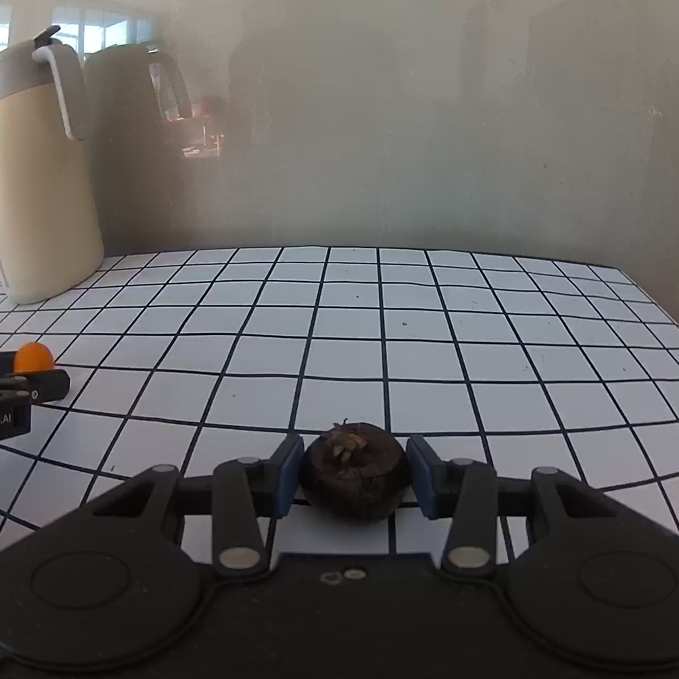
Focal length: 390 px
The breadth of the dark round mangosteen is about 3.5 cm.
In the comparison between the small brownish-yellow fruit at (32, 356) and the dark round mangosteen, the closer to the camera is the dark round mangosteen.
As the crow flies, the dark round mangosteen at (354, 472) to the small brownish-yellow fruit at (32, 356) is 22.3 cm.
